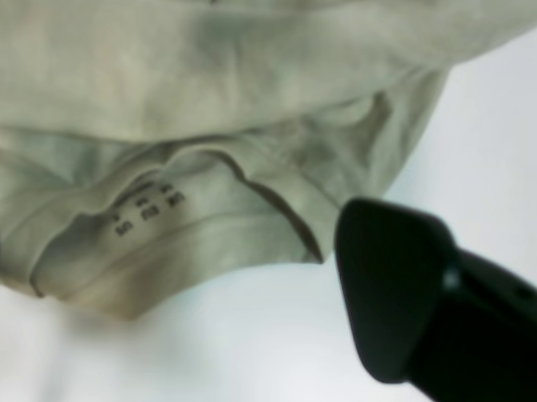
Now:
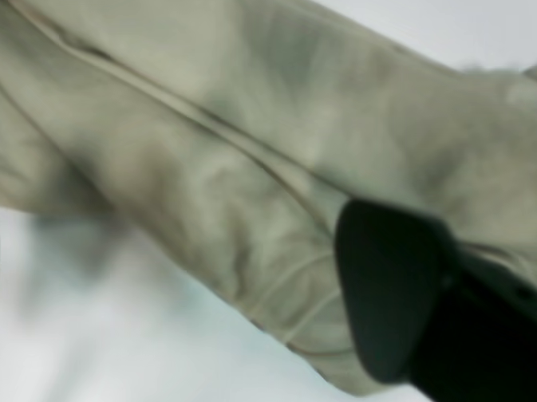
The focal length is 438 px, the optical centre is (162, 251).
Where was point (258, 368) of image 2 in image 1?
[49, 337]
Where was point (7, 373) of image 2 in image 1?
out of view
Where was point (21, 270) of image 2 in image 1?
out of view
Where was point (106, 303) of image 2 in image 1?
out of view
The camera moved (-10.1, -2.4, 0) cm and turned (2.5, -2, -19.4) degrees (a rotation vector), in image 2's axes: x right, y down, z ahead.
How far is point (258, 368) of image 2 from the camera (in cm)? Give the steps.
Same point in image 1: (49, 337)
Lens distortion: small
Corrected for the turn = (49, 337) rotated by (-2.5, 2, 19.4) degrees = (39, 316)
Disparity in x = 39 − 258 = -219 px
Pixels from centre = 39 − 162 = -123 px
Depth = (focal length × move right − pixels from centre × move ahead) ÷ disparity = (438 × (-10.1) − (-123) × 0) ÷ (-219) = (-4423.8 − 0) ÷ (-219) = -4423.8 ÷ (-219) = 20.2 cm
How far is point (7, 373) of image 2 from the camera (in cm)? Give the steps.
Same point in image 1: out of view, so can't triangulate
Depth ≈ 19.4 cm
